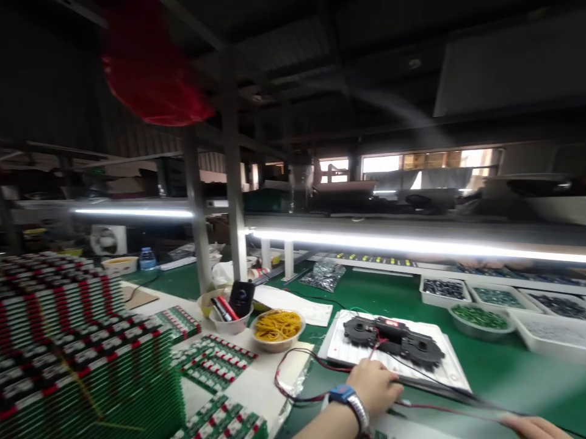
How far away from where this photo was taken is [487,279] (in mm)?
698

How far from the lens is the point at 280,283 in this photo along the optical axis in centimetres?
87.7

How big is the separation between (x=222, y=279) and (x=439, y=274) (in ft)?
2.906

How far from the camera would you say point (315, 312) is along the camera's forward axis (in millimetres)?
619

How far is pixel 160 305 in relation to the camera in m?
0.723

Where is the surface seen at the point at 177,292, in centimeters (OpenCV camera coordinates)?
(-48.1, 41.1, 86.2)

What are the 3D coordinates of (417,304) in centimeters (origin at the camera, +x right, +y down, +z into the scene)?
(48.4, 43.7, 68.4)

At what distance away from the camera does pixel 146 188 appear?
873 mm

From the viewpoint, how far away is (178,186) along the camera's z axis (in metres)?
0.752

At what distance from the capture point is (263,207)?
610 millimetres

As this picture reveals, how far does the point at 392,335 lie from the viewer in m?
0.446

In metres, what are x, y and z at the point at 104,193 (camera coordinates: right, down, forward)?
(-0.832, -0.152, 0.959)

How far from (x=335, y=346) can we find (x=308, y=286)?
1.194ft

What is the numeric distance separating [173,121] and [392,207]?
0.545 m

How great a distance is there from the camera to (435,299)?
0.612m
